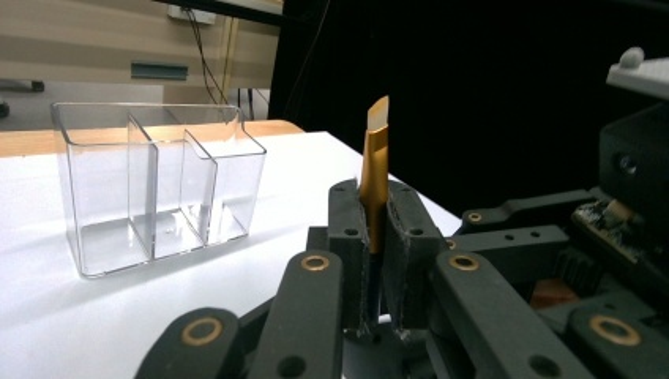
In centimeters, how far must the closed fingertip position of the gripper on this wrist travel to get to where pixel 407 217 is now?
3.0

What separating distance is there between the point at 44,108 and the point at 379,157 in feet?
6.656

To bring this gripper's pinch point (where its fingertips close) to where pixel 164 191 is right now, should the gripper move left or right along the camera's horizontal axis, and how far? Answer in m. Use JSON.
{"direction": "left", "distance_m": 0.124}

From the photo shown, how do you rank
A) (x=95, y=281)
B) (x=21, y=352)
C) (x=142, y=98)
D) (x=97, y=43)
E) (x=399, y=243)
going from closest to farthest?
(x=399, y=243)
(x=21, y=352)
(x=95, y=281)
(x=97, y=43)
(x=142, y=98)

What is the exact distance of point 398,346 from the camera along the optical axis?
0.304 feet

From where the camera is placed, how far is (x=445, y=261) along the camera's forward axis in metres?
0.071

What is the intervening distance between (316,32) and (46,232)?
1221 millimetres

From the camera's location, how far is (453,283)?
0.212 feet

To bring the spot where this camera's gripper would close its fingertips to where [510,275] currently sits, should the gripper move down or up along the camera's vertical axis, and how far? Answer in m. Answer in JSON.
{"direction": "down", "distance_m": 0.027}

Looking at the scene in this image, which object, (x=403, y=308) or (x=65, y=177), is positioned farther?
(x=65, y=177)

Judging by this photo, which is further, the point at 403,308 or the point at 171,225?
the point at 171,225

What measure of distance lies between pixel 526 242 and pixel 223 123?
0.248 meters

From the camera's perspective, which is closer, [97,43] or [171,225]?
[171,225]

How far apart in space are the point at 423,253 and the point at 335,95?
1.283 metres

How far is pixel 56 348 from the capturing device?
0.187 m

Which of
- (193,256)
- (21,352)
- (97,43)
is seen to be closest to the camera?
(21,352)

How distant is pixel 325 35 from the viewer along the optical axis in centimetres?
127.9

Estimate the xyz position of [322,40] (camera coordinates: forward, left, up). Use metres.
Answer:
(1.293, 0.047, 0.566)

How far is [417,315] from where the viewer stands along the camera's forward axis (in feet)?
0.270

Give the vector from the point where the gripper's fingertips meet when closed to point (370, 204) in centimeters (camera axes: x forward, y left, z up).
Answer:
(-2.2, 0.0, 0.4)

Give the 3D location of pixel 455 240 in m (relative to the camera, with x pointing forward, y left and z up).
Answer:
(0.140, -0.049, -0.021)

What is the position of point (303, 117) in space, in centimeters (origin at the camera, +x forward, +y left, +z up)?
(142.9, 13.0, 30.0)

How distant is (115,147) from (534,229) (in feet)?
0.712

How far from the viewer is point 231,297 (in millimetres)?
248

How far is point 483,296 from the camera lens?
6.1cm

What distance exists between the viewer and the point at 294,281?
6.4cm

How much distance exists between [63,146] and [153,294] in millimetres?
109
